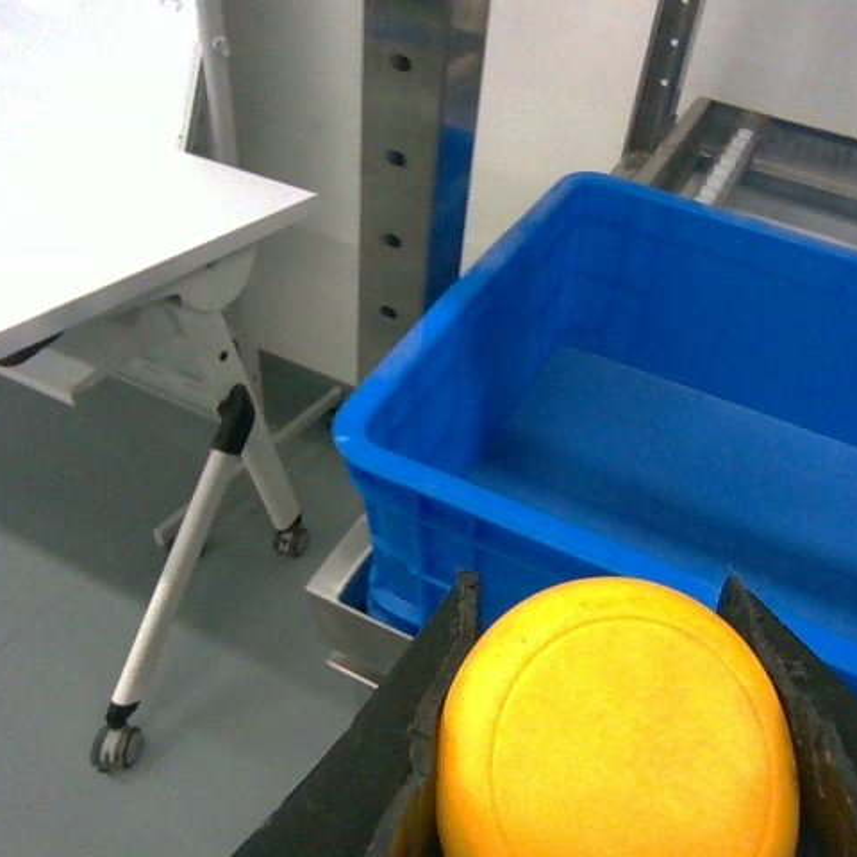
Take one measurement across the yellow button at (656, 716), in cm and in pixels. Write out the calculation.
Real size ~ 3.5 cm
Edge pixels: (441, 716), (784, 716)
Size in the image = 784 - 441 = 343 px
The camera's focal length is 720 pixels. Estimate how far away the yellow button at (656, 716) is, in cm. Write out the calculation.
Distance from the camera = focal length * real size / size in the image = 720 * 3.5 / 343 = 7.3 cm
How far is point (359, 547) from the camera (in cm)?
45.4
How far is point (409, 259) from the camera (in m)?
0.43
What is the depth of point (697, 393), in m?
0.60
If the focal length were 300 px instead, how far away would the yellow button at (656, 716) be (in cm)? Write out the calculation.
Distance from the camera = focal length * real size / size in the image = 300 * 3.5 / 343 = 3.1 cm
